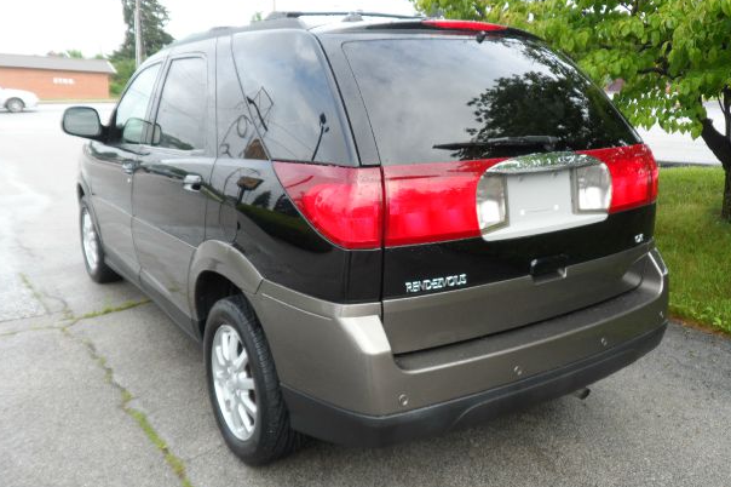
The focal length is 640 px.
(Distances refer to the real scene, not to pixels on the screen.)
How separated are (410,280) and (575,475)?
123cm

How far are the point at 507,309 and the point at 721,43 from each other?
363cm

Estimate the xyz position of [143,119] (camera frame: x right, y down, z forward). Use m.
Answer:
(-1.30, -0.73, 3.75)

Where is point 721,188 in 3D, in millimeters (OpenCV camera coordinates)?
(4588, -709, 8163)

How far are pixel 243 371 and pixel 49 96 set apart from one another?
69158 millimetres

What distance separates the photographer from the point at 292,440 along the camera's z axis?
2.55 m

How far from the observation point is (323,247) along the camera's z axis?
81.6 inches

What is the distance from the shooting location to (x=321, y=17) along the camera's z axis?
262cm

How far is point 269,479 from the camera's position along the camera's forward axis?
264 cm

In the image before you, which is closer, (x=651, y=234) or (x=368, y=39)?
(x=368, y=39)

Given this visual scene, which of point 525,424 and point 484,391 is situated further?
point 525,424

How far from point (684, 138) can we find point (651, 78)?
1481 centimetres

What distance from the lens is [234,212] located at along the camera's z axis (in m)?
2.51

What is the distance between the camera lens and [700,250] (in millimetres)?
5530

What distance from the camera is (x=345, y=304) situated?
203 centimetres

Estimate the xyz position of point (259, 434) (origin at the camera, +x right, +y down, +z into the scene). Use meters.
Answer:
(-0.42, 0.75, 2.53)

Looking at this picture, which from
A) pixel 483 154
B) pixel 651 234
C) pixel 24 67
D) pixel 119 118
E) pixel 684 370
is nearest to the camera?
pixel 483 154

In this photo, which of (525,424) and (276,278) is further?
(525,424)

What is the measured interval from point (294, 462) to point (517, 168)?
155 cm

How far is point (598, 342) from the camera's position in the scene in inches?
96.8

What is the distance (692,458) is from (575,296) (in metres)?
0.97

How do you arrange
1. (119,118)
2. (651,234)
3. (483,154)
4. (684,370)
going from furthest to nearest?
(119,118) > (684,370) > (651,234) > (483,154)

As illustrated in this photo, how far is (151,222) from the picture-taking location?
11.3 feet
